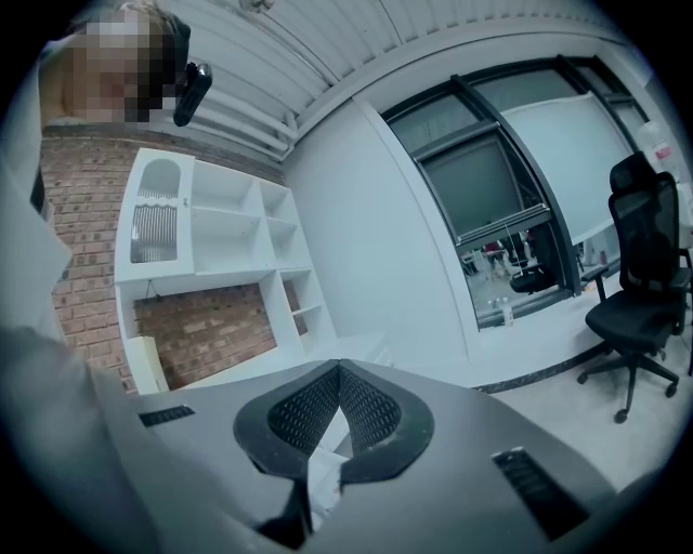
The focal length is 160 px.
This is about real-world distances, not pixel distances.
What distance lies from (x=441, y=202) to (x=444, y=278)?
0.619m

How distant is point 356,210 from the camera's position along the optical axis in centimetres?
113.9

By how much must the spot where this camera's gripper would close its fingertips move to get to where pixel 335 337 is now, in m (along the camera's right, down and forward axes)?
(-0.064, 0.330, 0.904)

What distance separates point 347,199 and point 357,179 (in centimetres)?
17.6

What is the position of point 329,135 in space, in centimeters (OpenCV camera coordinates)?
(-14.7, -126.9, 119.1)

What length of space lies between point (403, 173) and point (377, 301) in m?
0.899

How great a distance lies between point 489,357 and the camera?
0.762m

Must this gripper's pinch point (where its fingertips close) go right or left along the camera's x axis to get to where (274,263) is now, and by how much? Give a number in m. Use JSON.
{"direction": "left", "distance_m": 0.373}

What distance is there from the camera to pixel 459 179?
3.306 feet

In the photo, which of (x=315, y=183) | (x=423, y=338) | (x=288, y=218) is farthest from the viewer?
(x=315, y=183)

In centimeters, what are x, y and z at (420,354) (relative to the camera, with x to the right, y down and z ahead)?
(51.2, 53.0, 100.8)

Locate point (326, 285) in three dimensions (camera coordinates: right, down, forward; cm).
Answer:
(-15.9, 6.3, 130.7)

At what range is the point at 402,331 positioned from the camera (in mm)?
1058

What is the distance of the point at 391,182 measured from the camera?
1008 millimetres

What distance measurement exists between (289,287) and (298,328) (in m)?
0.301

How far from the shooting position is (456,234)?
1.066m

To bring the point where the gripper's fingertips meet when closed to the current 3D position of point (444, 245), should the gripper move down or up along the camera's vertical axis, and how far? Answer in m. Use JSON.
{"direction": "up", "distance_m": 0.249}

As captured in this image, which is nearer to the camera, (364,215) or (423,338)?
(423,338)

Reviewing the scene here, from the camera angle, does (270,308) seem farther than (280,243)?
No

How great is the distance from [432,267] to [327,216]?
2.824 ft

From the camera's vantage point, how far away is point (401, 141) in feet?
3.975

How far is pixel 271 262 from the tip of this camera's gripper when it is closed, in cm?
82.7

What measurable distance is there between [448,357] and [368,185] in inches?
51.68

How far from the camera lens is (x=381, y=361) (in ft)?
2.283

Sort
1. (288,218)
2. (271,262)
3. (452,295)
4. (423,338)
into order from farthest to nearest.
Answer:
1. (288,218)
2. (423,338)
3. (452,295)
4. (271,262)

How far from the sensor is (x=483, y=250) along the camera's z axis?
102.3 centimetres

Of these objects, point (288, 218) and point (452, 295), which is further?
point (288, 218)
